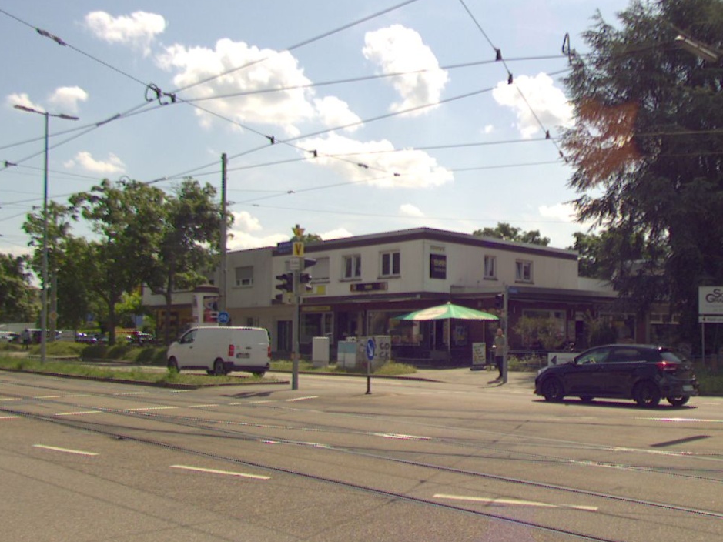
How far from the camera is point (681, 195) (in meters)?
31.1

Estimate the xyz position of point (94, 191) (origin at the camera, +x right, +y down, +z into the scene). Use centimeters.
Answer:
(-1720, -499, 5337)

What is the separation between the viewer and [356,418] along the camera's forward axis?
1489 cm

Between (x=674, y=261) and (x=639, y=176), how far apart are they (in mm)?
4396

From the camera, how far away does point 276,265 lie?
50.0 meters

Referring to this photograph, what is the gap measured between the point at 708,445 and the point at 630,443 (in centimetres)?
126

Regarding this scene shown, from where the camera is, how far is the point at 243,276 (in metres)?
53.1

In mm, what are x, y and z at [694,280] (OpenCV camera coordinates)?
(15608, 410, 34417)

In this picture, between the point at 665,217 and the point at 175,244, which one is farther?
the point at 175,244

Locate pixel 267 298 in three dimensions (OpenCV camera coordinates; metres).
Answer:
(-5.85, 1.72, 50.38)

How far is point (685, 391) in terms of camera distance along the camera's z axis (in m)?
15.8

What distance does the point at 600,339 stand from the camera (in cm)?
3643

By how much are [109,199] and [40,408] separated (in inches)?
1434

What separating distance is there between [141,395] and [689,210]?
22.0 meters

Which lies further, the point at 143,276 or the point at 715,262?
the point at 143,276

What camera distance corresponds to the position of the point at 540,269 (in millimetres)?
46224

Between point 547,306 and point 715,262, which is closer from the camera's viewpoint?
point 715,262

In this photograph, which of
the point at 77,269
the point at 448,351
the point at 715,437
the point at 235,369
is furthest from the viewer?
the point at 77,269

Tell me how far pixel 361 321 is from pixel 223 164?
460 inches

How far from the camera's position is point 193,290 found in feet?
174

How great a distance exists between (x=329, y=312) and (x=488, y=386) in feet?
72.5

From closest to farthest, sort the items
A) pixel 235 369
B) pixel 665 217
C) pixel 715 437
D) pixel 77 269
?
pixel 715 437
pixel 235 369
pixel 665 217
pixel 77 269

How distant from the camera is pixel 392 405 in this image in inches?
704
